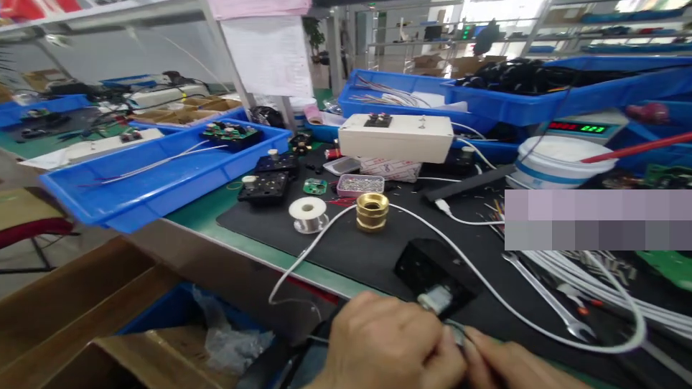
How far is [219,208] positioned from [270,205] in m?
0.126

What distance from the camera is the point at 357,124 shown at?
0.408 metres

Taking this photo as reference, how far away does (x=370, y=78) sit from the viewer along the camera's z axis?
0.678m

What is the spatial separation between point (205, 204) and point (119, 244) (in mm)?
622

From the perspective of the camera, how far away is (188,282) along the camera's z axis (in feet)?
2.819

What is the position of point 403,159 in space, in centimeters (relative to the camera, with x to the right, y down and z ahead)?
(11.2, -9.4, 42.9)

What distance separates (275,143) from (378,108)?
295mm

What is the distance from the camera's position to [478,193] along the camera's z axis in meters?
0.460

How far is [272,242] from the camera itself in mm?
385

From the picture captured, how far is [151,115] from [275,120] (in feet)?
1.501

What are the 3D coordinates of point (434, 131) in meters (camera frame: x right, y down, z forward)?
(0.155, -0.148, 0.373)

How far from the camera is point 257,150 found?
52.9cm

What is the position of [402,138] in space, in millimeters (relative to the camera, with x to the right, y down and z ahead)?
(102, -134, 384)

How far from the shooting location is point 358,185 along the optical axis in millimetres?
472

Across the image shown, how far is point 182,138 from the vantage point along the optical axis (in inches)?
23.99

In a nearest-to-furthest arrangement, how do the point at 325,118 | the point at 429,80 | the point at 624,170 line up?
the point at 624,170
the point at 325,118
the point at 429,80

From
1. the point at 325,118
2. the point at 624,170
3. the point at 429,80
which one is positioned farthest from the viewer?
the point at 429,80

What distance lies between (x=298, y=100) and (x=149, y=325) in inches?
41.66

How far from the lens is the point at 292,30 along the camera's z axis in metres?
0.374

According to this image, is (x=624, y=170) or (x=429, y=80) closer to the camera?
(x=624, y=170)

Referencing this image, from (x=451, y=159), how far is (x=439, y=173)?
0.192 feet

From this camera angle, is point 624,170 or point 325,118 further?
point 325,118
